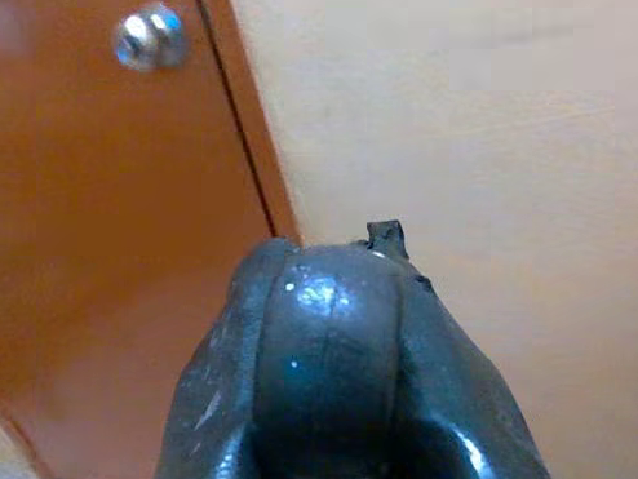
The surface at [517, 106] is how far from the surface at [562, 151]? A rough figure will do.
About 6 cm apart.

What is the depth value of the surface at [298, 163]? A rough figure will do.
Approximately 54 cm.

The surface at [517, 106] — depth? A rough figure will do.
Estimated at 44 cm.

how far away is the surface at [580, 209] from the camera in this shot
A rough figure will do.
Somewhere near 48 cm.

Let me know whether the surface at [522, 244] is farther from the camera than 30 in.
no

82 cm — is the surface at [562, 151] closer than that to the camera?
yes

